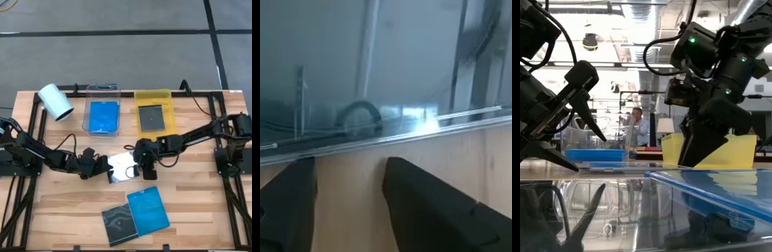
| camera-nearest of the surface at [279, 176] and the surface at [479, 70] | the surface at [279, 176] |
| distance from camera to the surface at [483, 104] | 4.1 in |
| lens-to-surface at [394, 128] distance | 4.0 in |
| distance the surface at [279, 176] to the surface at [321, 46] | 1.5 in |
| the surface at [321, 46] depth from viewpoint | 4.0 in |
